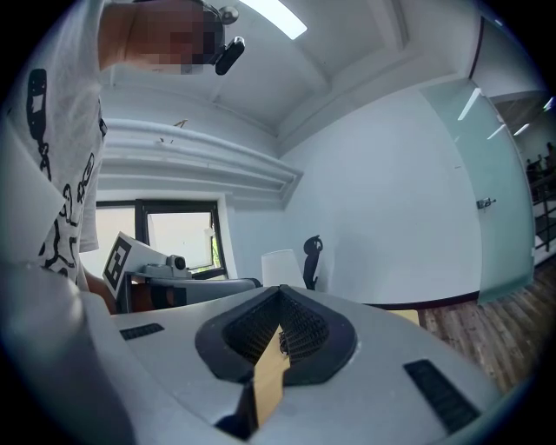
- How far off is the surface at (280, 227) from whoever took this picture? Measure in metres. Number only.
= 2.06
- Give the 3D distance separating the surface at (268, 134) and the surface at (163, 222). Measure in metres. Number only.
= 2.30
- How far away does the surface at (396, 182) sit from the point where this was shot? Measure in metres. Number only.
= 1.06
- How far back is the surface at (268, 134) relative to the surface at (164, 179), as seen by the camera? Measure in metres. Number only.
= 1.23
